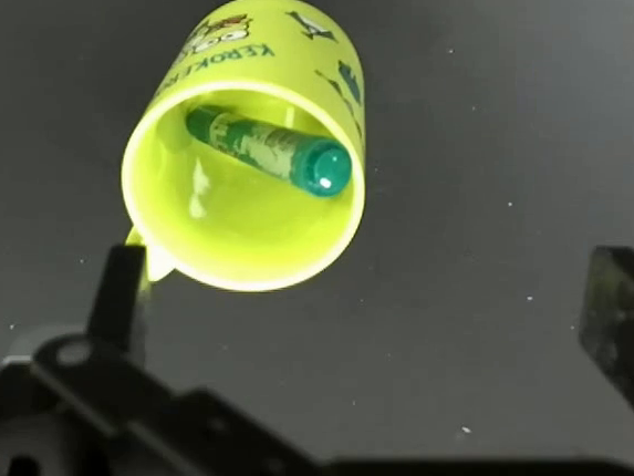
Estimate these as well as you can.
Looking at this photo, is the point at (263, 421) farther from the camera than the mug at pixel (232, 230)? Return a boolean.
True
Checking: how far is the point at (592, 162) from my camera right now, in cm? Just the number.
37.8
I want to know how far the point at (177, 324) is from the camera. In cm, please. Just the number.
45.1
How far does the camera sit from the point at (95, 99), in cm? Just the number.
37.4
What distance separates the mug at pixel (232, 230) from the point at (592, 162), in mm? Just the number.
169
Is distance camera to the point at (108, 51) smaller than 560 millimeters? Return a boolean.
True
